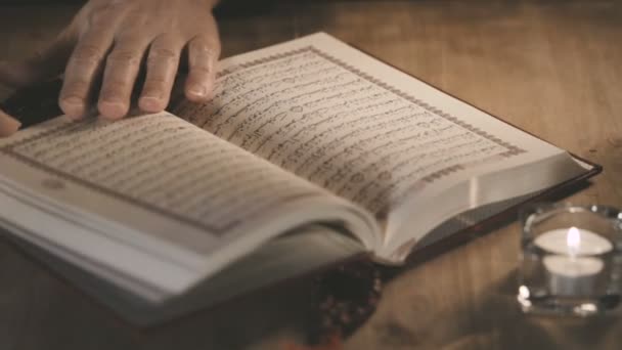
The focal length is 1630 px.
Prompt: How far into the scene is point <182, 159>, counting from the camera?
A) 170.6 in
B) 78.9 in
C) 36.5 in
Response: C

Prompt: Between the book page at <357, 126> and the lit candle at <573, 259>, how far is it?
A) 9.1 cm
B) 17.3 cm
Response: B

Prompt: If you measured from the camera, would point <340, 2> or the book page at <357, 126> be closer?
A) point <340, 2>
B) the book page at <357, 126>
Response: B

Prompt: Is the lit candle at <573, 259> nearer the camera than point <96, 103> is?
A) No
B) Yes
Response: B

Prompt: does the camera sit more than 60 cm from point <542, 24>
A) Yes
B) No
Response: A

